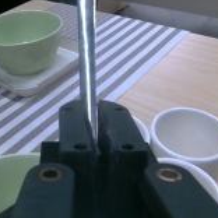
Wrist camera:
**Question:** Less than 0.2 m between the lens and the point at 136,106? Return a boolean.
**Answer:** false

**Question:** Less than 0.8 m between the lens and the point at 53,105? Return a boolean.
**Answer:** true

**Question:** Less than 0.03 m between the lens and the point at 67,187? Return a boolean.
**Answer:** false

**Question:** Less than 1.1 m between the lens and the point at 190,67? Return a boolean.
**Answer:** true

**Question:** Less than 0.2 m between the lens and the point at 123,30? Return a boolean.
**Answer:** false

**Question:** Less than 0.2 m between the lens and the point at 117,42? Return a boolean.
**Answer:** false

